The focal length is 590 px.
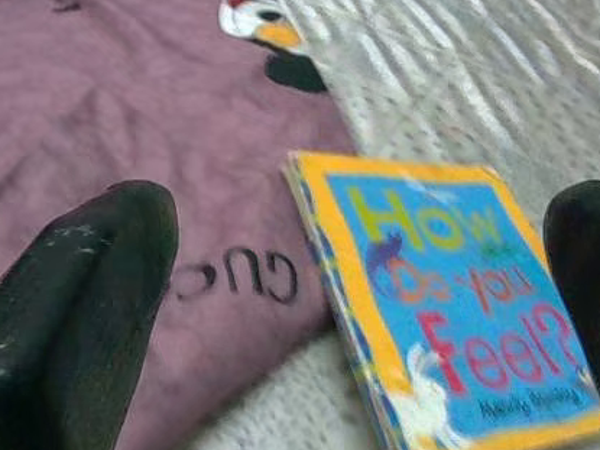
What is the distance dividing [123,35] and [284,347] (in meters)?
0.268

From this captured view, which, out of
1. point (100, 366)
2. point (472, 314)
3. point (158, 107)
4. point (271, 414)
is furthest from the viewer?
point (158, 107)

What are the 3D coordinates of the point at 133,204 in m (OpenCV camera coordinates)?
(-0.025, -0.003, 0.089)

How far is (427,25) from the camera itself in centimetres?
54.8

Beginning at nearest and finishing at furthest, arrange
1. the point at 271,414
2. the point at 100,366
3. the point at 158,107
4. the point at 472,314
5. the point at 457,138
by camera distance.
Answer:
the point at 100,366 < the point at 271,414 < the point at 472,314 < the point at 158,107 < the point at 457,138

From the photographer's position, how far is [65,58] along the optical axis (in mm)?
401

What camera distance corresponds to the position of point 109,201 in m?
0.089

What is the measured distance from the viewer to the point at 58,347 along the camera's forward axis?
64mm

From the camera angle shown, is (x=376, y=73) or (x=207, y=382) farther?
(x=376, y=73)

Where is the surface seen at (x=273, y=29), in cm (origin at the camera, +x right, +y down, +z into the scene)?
(-2.1, -15.7, 46.7)

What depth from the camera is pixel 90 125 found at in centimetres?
30.6

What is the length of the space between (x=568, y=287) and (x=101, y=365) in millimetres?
70

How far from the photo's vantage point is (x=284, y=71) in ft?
1.408

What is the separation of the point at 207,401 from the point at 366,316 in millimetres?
83

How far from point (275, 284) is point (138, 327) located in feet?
0.622

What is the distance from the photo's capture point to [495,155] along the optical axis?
17.17 inches

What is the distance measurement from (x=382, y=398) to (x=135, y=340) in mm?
189

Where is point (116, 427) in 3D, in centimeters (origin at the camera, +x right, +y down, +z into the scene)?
(-2.5, 2.7, 8.4)

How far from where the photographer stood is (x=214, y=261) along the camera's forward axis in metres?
0.273

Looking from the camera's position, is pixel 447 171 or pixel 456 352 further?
pixel 447 171

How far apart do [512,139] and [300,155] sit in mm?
202

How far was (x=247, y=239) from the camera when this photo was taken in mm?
286
